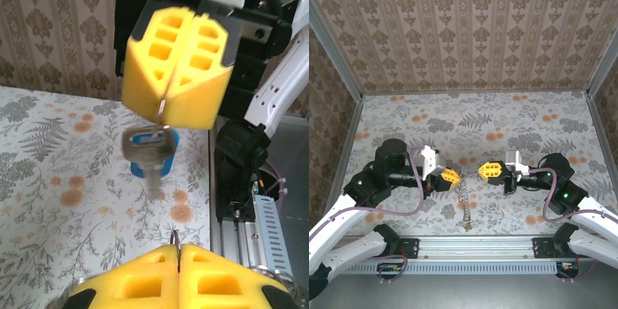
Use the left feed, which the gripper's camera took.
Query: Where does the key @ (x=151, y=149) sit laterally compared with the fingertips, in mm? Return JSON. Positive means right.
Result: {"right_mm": -12}
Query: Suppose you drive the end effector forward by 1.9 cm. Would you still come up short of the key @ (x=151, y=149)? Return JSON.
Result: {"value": true}
